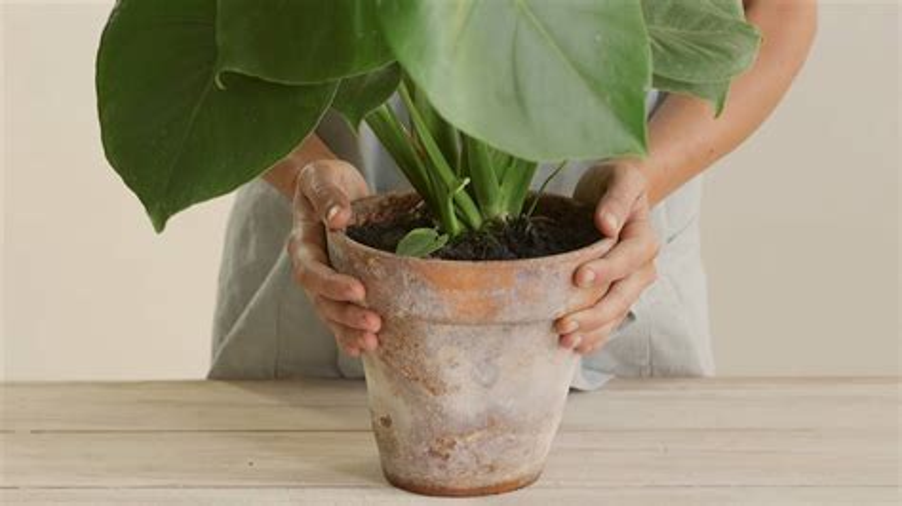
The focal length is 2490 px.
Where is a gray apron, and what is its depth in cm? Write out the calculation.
Pixel: (309, 345)
Edge pixels: (221, 280), (705, 299)
Size in pixels = sqrt((705 - 221)**2 + (299 - 280)**2) = 484 px
Real size ~ 41.6 cm
Depth = focal length * real size / size in pixels = 2490 * 41.6 / 484 = 214.0 cm
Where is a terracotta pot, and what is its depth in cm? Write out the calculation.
Pixel: (467, 358)
Edge pixels: (413, 194), (478, 491)
Size in pixels = sqrt((478 - 413)**2 + (491 - 194)**2) = 304 px
Real size ~ 21.1 cm
Depth = focal length * real size / size in pixels = 2490 * 21.1 / 304 = 172.8 cm
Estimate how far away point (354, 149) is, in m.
2.093
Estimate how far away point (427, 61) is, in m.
1.423
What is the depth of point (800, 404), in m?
1.969
